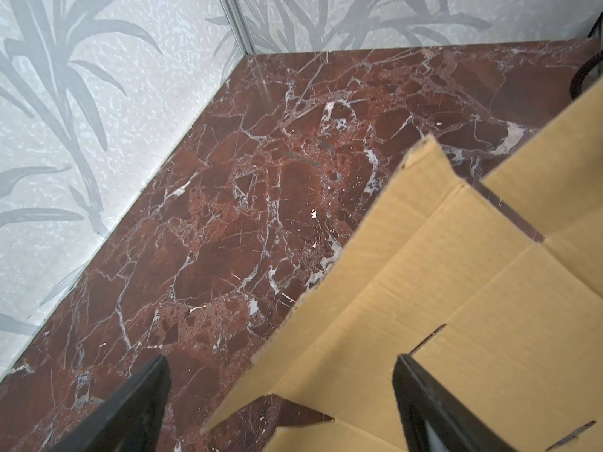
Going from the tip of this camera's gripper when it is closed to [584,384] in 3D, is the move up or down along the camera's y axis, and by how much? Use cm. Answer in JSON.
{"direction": "down", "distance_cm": 4.5}

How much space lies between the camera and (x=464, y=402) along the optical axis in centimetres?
17.9

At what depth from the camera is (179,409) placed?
311 millimetres

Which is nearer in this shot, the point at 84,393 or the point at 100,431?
the point at 100,431

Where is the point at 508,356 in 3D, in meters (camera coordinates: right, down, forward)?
(0.126, 0.075, 0.167)

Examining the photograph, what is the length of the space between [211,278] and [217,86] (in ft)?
1.693

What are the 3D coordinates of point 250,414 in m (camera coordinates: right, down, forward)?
(-0.060, 0.203, 0.291)

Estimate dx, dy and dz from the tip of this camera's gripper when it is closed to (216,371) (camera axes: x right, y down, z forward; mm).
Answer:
(-103, 126, 229)

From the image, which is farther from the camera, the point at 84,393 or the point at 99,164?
the point at 99,164

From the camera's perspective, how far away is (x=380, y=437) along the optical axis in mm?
193

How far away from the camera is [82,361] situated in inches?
14.75

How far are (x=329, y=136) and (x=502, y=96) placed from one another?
10.50 inches

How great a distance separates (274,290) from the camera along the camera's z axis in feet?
1.165

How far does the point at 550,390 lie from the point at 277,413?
23.8cm

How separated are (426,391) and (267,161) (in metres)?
0.447

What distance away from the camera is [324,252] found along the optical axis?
1.196 ft

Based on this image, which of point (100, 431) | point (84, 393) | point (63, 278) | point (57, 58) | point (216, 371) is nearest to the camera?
point (100, 431)

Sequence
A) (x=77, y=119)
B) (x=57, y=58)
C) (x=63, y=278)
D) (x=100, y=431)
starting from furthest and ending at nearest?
1. (x=63, y=278)
2. (x=77, y=119)
3. (x=57, y=58)
4. (x=100, y=431)

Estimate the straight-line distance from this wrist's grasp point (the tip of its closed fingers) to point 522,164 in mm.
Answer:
118

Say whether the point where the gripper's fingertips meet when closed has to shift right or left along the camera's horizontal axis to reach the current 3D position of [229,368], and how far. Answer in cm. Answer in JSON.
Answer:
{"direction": "left", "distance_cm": 8.5}

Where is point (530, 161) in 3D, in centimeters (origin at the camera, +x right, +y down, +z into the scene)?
(8.6, -2.3, 10.3)

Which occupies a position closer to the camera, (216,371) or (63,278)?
(216,371)

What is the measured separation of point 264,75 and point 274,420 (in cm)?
65.8

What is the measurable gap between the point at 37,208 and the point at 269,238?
1.374 feet

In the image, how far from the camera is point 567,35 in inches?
18.92

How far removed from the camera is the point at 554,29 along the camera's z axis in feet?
1.572

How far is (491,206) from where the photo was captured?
119mm
